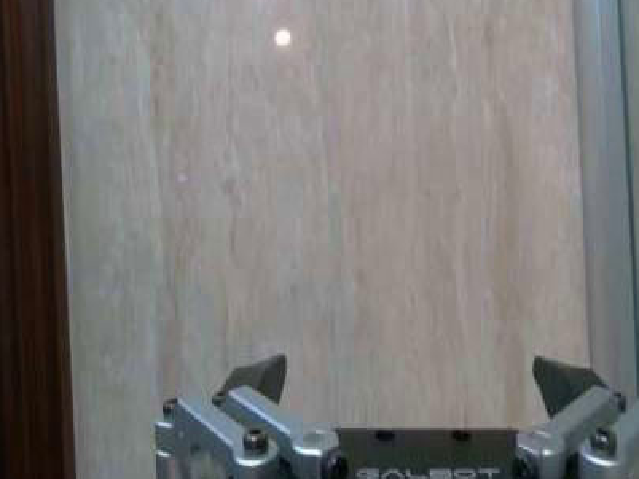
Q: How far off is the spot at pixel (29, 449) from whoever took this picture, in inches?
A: 19.2
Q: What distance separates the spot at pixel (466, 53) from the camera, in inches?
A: 19.7
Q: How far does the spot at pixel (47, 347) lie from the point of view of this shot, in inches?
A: 19.3
